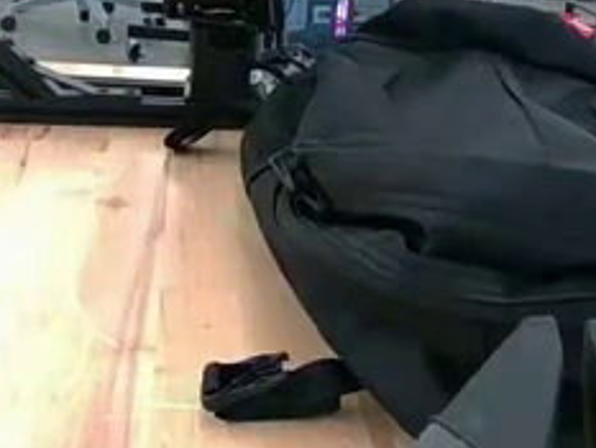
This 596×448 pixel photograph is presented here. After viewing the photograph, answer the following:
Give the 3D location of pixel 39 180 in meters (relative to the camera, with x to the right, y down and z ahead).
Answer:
(-0.162, -0.029, 0.596)

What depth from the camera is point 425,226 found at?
0.956ft

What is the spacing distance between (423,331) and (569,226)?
0.066m

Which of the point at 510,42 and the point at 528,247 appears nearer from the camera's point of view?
the point at 528,247

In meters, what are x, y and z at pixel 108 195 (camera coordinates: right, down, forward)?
(-0.116, -0.018, 0.577)

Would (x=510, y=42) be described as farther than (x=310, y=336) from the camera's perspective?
Yes

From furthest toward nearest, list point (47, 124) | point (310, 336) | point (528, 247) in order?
1. point (47, 124)
2. point (310, 336)
3. point (528, 247)

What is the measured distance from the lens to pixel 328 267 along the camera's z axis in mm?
328

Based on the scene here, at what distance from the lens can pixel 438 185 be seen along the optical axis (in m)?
0.293

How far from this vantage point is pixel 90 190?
1.920ft

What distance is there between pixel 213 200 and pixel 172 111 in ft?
0.498

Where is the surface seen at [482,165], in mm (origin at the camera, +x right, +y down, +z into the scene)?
(64, -21, 285)

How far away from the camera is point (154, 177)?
0.607 meters

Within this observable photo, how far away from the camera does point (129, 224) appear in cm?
53.8

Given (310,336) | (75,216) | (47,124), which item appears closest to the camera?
(310,336)

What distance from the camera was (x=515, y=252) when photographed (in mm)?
279

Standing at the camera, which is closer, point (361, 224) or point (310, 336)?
point (361, 224)

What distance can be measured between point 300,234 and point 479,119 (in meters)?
0.174

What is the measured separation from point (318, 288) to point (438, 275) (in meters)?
0.066

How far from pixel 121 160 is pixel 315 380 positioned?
12.70 inches

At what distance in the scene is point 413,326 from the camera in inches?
11.98

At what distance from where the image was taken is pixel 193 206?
1.852ft

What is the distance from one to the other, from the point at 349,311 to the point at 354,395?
69mm
